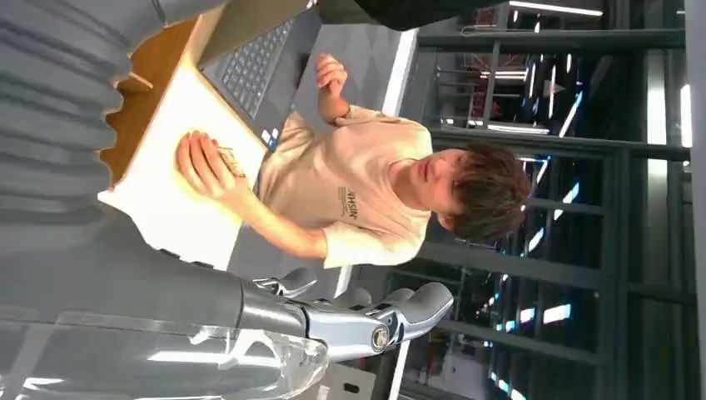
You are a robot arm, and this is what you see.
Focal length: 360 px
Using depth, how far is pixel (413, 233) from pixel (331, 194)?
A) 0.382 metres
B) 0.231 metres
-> B)
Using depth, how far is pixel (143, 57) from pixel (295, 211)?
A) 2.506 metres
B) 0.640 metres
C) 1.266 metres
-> B)
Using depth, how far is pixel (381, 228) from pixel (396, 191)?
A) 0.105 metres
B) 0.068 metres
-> A)
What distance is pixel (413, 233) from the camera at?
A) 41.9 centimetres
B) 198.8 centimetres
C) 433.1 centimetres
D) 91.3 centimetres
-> D)
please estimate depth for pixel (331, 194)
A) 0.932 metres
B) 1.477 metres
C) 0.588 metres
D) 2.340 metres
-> A)
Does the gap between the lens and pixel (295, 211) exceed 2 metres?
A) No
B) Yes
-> A)
